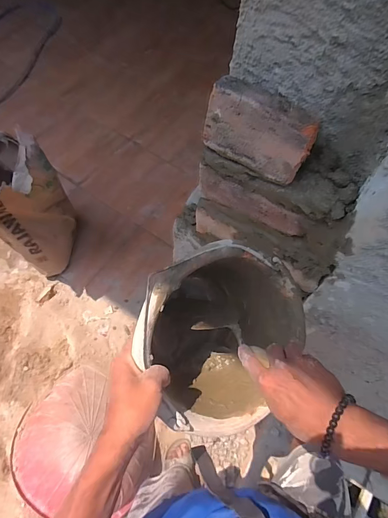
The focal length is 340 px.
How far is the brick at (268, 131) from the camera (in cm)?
45.5
